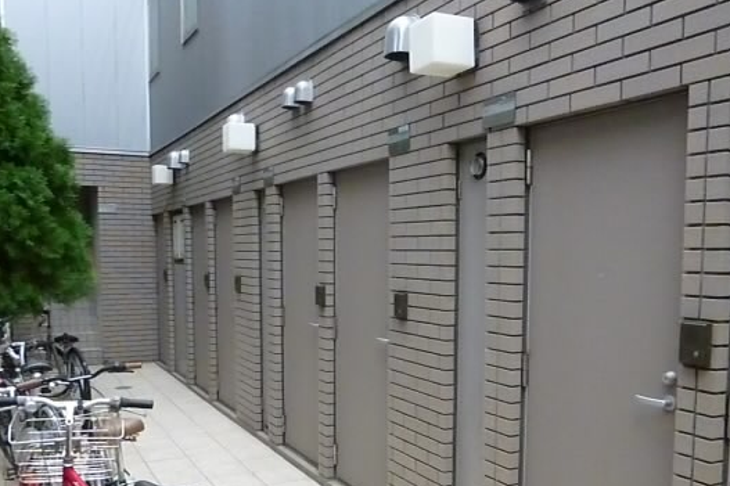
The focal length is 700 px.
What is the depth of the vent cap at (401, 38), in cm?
340.7
